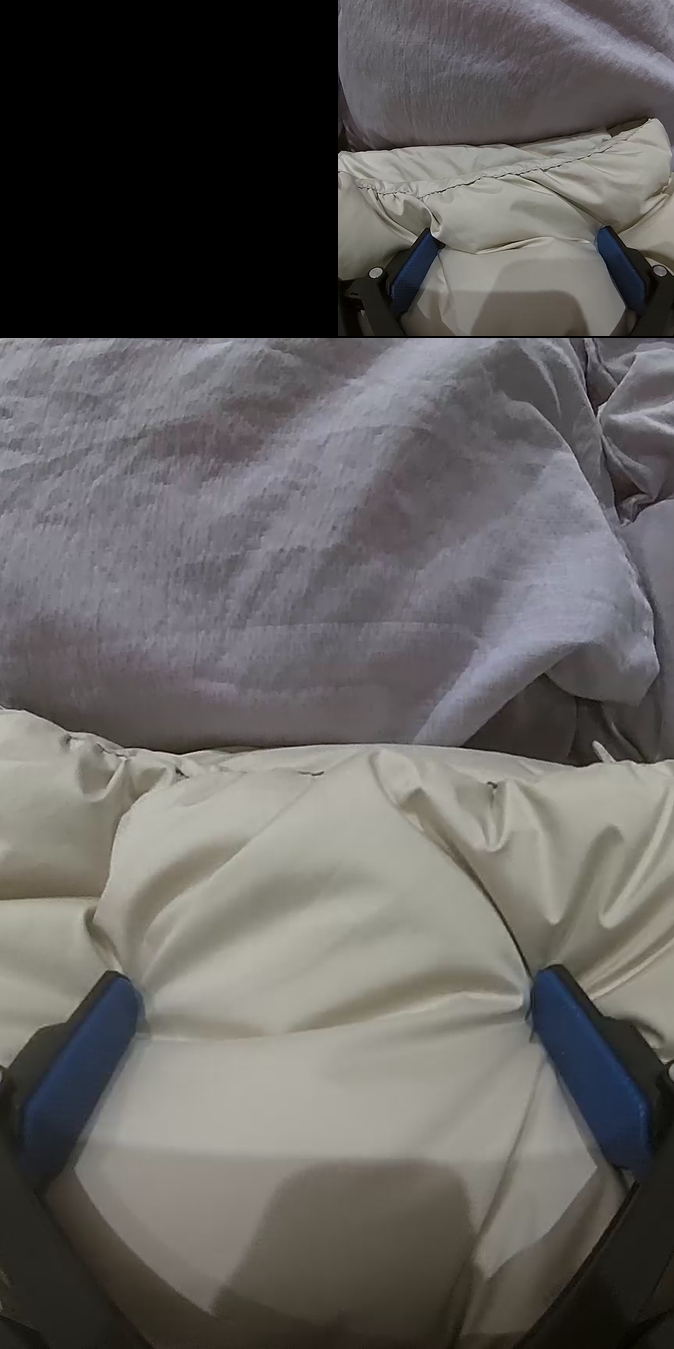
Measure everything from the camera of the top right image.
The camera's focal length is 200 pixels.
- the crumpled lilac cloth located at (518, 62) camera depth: 95 millimetres
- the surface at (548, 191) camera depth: 101 millimetres
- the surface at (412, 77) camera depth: 97 millimetres
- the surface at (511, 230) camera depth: 101 millimetres
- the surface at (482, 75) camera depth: 98 millimetres
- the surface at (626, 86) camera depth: 112 millimetres
